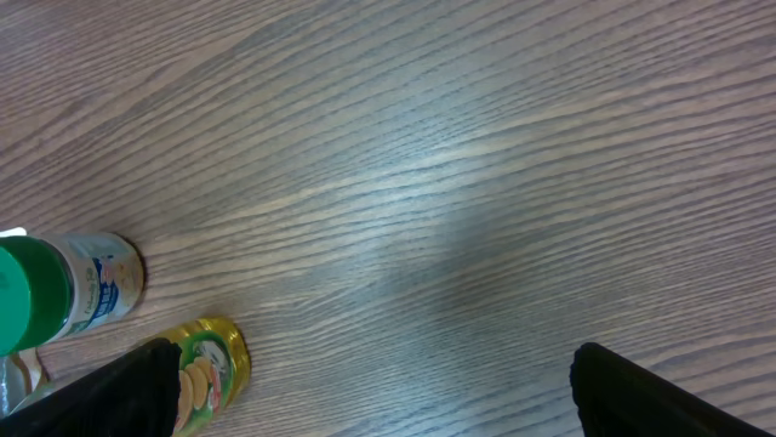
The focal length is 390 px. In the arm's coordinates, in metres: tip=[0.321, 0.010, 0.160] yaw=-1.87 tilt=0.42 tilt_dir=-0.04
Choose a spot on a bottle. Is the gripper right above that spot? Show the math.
Bottle: pixel (207, 372)
Where the gripper would land: (414, 264)
Offset right in the image ≈ -0.122 m
Offset up in the image ≈ -0.063 m
Image right, in the arm's axes = (cos(yaw), sin(yaw)) = (cos(-1.87), sin(-1.87)) = (-0.295, -0.956)
Image up, in the arm's axes = (-sin(yaw), cos(yaw)) = (0.956, -0.295)
Move = offset right · image right + offset up · image up = -0.122 · (-0.295, -0.956) + (-0.063) · (0.956, -0.295) = (-0.024, 0.135) m
Target = tip + move = (0.321, 0.010) + (-0.024, 0.135) = (0.297, 0.145) m
Length of the move = √((-0.024)² + 0.135²) = 0.137 m
Lined up (within 0.02 m)? 0.137 ≥ 0.02, so no
